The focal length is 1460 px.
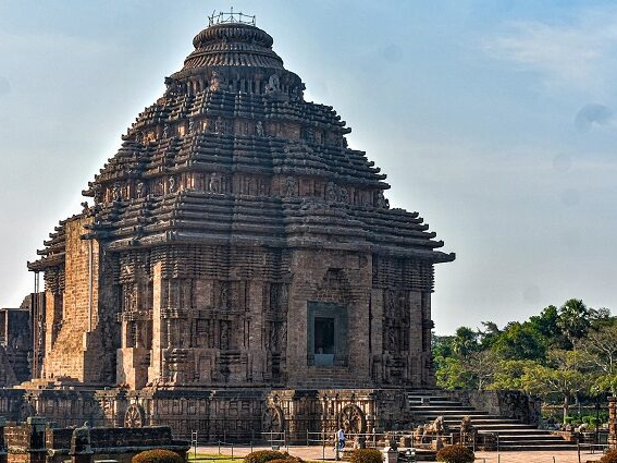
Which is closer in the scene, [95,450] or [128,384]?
[95,450]

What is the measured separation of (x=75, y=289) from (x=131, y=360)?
556cm

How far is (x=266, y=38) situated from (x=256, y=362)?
16.9 m

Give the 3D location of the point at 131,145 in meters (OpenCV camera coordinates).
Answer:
(-7.92, -3.84, 64.90)

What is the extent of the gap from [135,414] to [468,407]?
1295 centimetres

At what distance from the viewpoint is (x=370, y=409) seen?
51.3 meters

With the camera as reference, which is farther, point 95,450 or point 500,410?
point 500,410

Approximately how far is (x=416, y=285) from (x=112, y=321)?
43.3 feet

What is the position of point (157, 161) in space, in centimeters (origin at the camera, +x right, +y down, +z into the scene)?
(-652, -300, 6268)

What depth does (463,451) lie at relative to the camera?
43.2 meters

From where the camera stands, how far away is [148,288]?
59.4 m

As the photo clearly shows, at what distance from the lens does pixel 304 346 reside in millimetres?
58729

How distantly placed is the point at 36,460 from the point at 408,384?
83.7 ft

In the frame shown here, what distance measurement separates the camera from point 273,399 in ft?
179

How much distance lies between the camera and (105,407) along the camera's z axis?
5703 cm

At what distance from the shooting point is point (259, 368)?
5810 centimetres

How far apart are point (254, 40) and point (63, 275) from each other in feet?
45.5

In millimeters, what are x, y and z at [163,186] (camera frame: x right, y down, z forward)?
(-6177, -1905, 62035)

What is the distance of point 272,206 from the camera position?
197 feet

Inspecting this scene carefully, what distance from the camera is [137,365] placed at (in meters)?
58.9
